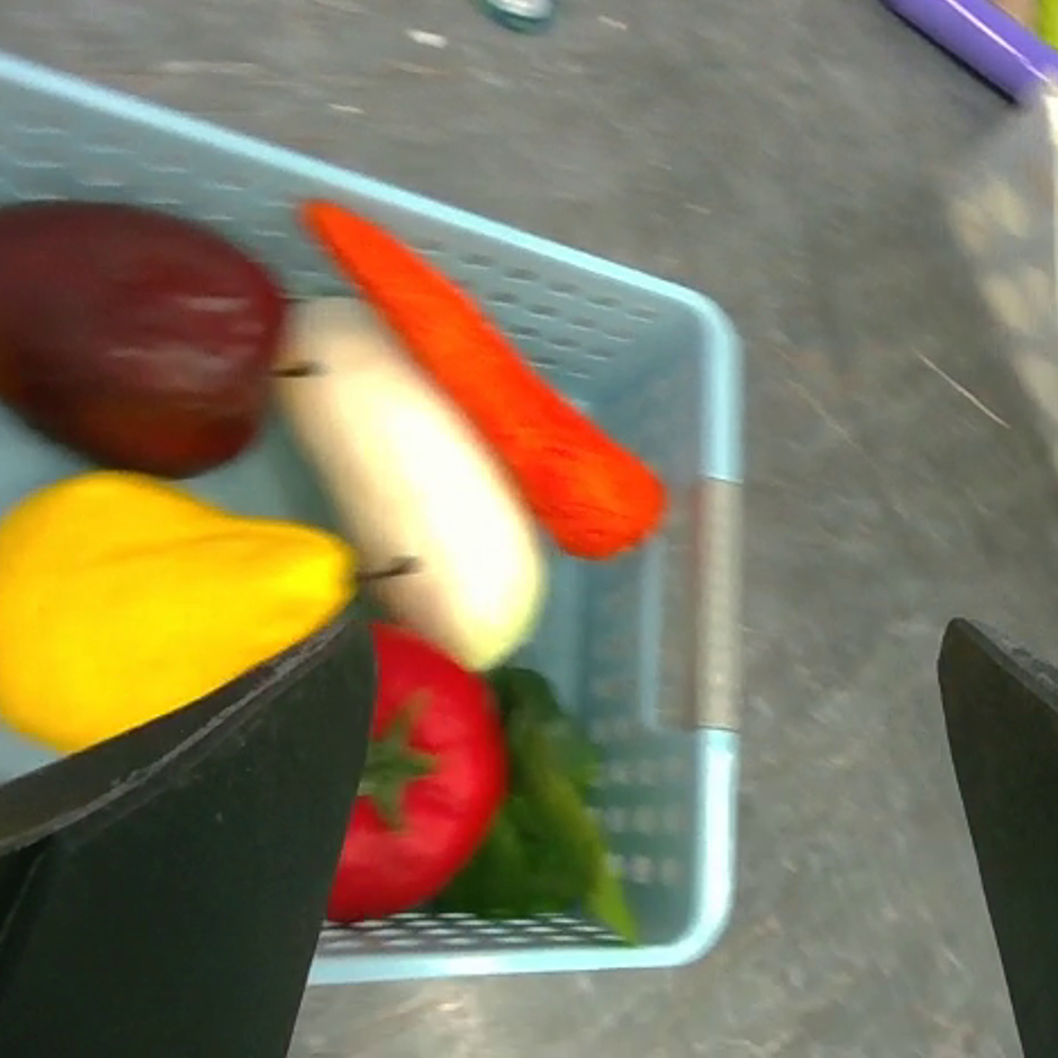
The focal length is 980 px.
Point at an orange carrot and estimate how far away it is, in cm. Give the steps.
Pixel: (591, 487)
Edges: (304, 206), (639, 542)
Size in the image = √((639 − 304)² + (542 − 206)²) = 474 px
Real size ≈ 14.0 cm
Depth = focal length × real size / size in the image = 980 × 14.0 / 474 = 28.9 cm
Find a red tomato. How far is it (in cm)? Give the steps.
Pixel: (437, 751)
Edges: (407, 907), (447, 660)
Size in the image = √((447 − 407)² + (907 − 660)²) = 250 px
Real size ≈ 6.6 cm
Depth = focal length × real size / size in the image = 980 × 6.6 / 250 = 25.9 cm
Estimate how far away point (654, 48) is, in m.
0.465
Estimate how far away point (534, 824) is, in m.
0.298
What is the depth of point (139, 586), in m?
0.236
